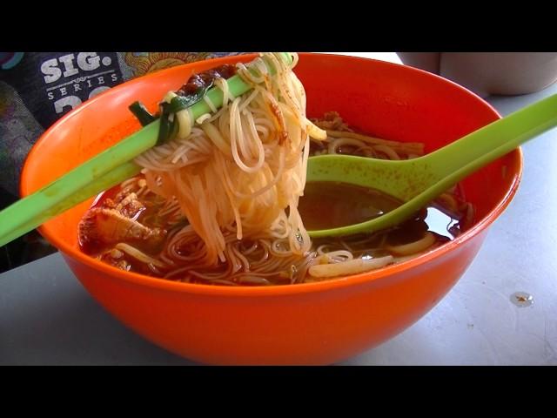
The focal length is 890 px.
Need depth of the bowl rim near (x=271, y=289) from the camera.
[A] 16.9 cm [B] 62.9 cm [C] 121.3 cm [D] 32.6 cm
D
How far does the camera sit from the spot at (x=326, y=219)?
[A] 47.9 cm [B] 19.3 cm [C] 30.4 cm [D] 12.2 cm
A
Depth reading at the orange bowl near (x=296, y=305)?
[A] 33.4 cm [B] 17.1 cm
A
Depth order question: does the spot at (x=3, y=358) come after the spot at (x=41, y=200) going away from the camera?
[A] Yes [B] No
A
